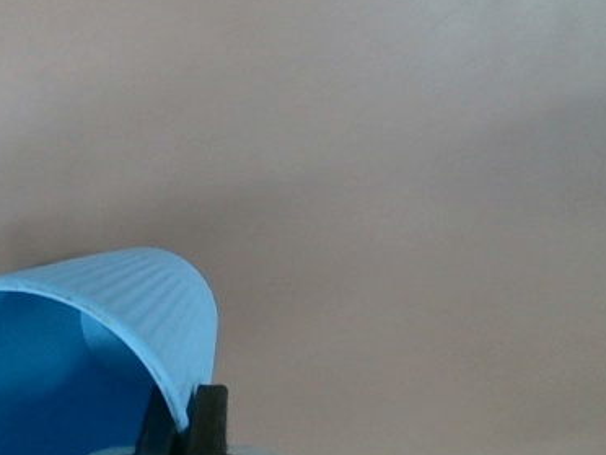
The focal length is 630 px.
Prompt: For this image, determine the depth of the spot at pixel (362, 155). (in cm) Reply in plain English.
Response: Roughly 52.3 cm.

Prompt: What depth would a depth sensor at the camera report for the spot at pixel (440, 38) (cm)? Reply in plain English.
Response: It's roughly 50.1 cm from the lens.

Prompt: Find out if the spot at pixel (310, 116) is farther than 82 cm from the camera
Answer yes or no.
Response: no

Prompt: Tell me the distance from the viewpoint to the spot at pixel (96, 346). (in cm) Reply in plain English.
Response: About 24.0 cm from the camera.

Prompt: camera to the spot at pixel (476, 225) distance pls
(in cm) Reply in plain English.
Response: 53.2 cm, roughly.

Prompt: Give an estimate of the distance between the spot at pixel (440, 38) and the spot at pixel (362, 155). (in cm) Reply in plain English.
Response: Close to 11.0 cm.

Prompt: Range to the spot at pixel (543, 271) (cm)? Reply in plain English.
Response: Around 53.9 cm.

